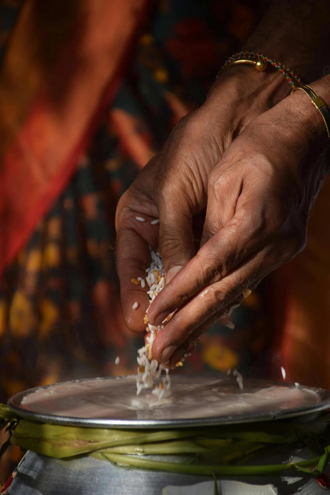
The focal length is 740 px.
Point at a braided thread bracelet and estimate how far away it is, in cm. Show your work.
Position in the image: (261, 65)
Edges: (227, 58), (299, 78)
Apparent size = sqrt((299 - 227)**2 + (78 - 58)**2) = 75 px
Real size ~ 4.8 cm
Depth = focal length * real size / apparent size = 740 * 4.8 / 75 = 47.4 cm
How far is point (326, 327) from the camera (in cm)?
50.9
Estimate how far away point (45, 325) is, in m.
0.487
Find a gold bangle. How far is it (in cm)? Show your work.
Position in the image: (250, 62)
Edges: (220, 68), (266, 63)
Apparent size = sqrt((266 - 220)**2 + (68 - 63)**2) = 46 px
Real size ~ 3.0 cm
Depth = focal length * real size / apparent size = 740 * 3.0 / 46 = 48.3 cm
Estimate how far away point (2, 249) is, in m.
0.489
